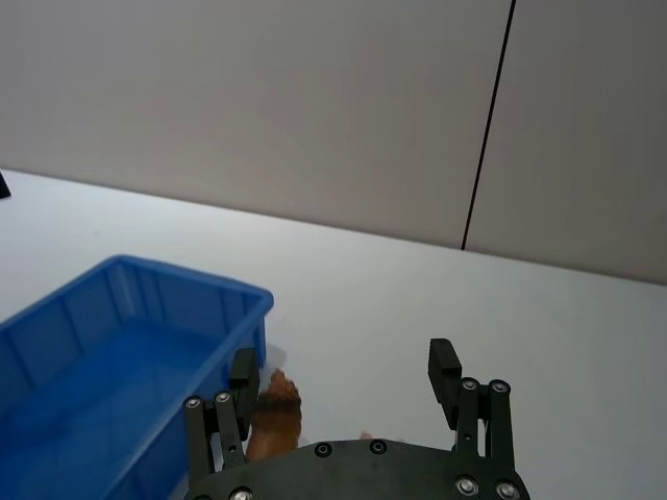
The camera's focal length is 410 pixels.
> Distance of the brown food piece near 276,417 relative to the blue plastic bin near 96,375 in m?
approximately 0.199 m
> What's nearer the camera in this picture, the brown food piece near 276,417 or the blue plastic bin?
the brown food piece
